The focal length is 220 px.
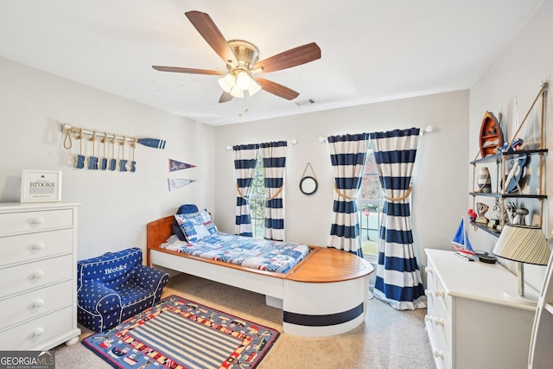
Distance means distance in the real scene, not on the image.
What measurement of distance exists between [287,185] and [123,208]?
219 centimetres

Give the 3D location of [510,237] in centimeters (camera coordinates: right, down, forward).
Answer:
(121, 27, 113)

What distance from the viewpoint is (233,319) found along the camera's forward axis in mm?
2271

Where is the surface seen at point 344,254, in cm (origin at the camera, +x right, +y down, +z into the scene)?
(85, 88, 275)

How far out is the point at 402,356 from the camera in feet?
5.92

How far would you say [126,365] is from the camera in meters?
1.69

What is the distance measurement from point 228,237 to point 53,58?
8.92 ft

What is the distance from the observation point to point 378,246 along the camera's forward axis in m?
2.79

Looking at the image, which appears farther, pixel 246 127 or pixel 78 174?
pixel 246 127

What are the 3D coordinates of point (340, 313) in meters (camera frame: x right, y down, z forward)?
(0.60, 1.21, 2.06)

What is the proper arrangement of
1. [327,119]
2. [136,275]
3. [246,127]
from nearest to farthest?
[136,275], [327,119], [246,127]

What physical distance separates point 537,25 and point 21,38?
3.53 meters

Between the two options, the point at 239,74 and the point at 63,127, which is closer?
the point at 239,74

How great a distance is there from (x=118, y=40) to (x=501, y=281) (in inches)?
123

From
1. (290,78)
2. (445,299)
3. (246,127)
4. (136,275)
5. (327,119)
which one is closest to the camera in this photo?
(445,299)

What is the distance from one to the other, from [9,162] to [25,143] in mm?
206

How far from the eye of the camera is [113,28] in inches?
59.9

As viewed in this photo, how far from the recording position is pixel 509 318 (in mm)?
1159

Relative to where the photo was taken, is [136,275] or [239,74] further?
[136,275]

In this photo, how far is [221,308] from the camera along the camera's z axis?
8.13ft

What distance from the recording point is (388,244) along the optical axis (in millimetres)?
2635

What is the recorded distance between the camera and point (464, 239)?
77.0 inches

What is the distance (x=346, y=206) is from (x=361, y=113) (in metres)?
1.25
